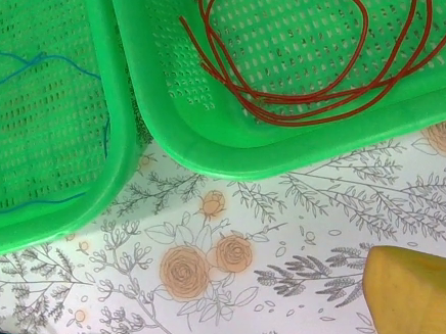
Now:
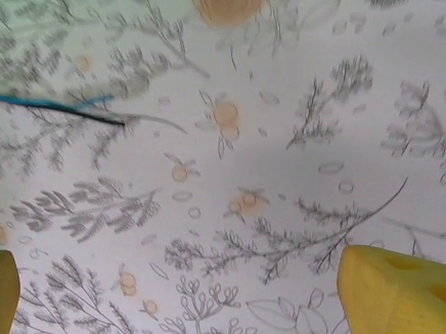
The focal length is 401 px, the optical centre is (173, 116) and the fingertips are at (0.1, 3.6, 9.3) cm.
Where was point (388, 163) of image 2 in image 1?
out of view
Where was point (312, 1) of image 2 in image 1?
[240, 287]
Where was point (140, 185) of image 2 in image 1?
out of view
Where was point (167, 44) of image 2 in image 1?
[142, 307]
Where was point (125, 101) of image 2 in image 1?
out of view
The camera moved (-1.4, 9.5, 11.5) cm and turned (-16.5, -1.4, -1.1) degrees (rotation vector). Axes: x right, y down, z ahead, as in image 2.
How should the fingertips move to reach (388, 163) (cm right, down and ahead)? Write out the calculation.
Same point in image 1: out of view, so can't triangulate
Depth ≈ 18.5 cm
Right of the camera = (x - centre x) · depth / focal length = (388 - 173) · 18.5 / 401 = 9.9 cm
Down from the camera = (y - centre y) · depth / focal length = (163 - 116) · 18.5 / 401 = 2.2 cm
From the fingertips = (right, down, depth) - fingertips = (9.9, 2.2, 18.5) - (0.1, 3.6, 9.3) = (9.8, -1.4, 9.2) cm
Between the fingers? no
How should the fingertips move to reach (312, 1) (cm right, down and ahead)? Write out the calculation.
Same point in image 1: (240, 287)
Lens distortion: small
With the camera's turn undone = (240, 287) rotated by (16.5, 1.4, 1.1) degrees = (243, 164)
Disparity in y = 164 - 1 = 163 px
Pixels from centre = 164 - 116 = 48 px
Depth = (focal length · move down - pixels from centre · move ahead) / disparity = (401 · 9.5 - 48 · 11.5) / 163 = (3809.5 - 552) / 163 = 3257.5 / 163 = 20.0 cm
Right of the camera = (x - centre x) · depth / focal length = (312 - 173) · 20.0 / 401 = 6.9 cm
Down from the camera = (y - centre y) · depth / focal length = (1 - 116) · 20.0 / 401 = -5.7 cm
From the fingertips = (right, down, depth) - fingertips = (6.9, -5.7, 20.0) - (0.1, 3.6, 9.3) = (6.8, -9.3, 10.7) cm
Between the fingers? no
